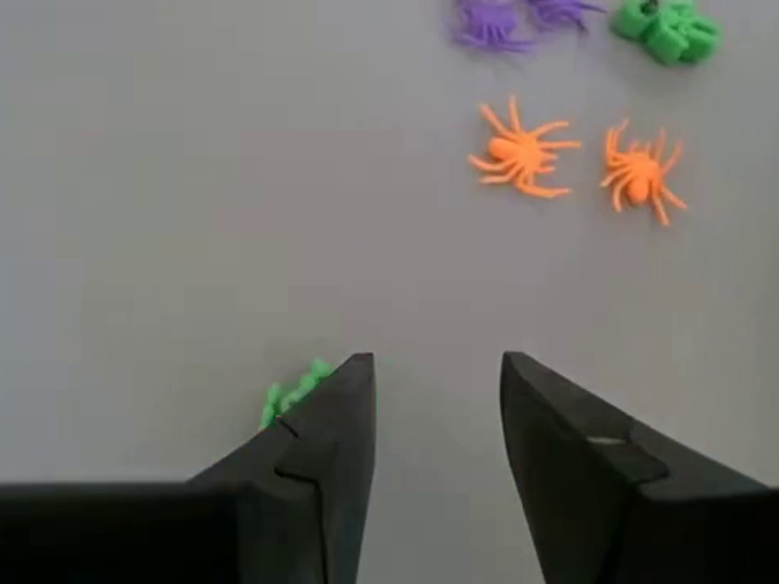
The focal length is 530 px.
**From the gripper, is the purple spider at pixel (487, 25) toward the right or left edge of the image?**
right

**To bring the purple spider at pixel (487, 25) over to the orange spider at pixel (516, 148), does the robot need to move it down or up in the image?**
down

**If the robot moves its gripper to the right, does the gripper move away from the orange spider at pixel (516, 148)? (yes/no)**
No.

